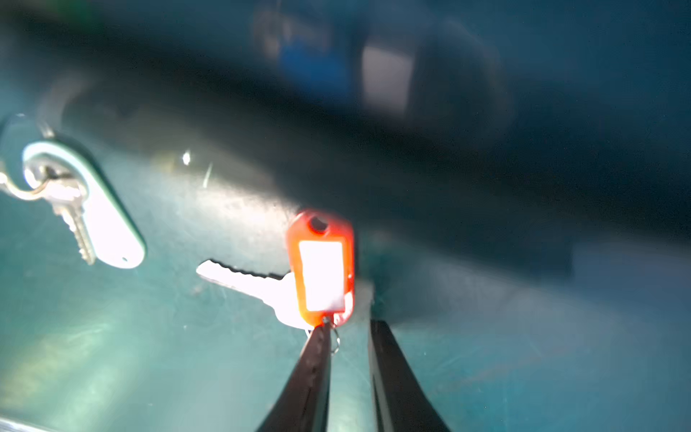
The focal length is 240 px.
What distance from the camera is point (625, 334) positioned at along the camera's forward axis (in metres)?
0.091

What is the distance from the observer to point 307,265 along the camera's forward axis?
0.080 metres

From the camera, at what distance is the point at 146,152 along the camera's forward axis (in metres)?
0.077

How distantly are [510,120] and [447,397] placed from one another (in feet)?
0.392

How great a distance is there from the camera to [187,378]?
13.1cm

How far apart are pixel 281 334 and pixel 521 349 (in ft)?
0.330

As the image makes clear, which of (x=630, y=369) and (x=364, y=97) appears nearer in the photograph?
(x=364, y=97)

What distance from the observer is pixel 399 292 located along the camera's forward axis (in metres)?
0.092

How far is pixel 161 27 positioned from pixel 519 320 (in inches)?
5.68

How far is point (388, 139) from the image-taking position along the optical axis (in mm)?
68

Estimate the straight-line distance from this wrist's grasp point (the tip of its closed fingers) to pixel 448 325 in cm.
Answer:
3.8

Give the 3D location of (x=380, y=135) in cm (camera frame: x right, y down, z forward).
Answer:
(1.0, -1.9, 6.8)

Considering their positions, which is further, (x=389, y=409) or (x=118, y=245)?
(x=118, y=245)

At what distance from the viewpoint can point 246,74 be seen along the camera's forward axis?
0.065 metres

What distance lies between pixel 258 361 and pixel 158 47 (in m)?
0.123

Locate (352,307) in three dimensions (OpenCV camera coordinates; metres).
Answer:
(0.003, 0.036, 0.095)

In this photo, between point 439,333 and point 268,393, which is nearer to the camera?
point 439,333

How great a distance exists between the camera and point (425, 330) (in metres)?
0.099

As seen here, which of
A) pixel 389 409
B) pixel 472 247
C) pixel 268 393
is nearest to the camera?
pixel 389 409

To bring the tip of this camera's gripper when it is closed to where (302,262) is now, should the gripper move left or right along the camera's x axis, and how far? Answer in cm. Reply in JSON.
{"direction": "left", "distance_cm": 1.9}

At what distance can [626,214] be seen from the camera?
0.071m

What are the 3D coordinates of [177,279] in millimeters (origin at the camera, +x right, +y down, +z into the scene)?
(-69, 27, 100)

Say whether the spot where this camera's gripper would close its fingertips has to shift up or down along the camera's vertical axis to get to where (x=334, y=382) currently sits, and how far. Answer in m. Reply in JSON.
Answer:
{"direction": "down", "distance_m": 0.029}

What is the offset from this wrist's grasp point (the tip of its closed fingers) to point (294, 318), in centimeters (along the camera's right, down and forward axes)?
(-2.5, -0.9, 0.5)

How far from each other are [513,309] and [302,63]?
105mm

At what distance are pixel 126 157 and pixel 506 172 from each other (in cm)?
11.7

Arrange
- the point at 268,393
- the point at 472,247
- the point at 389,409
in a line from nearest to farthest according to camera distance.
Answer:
the point at 389,409
the point at 472,247
the point at 268,393
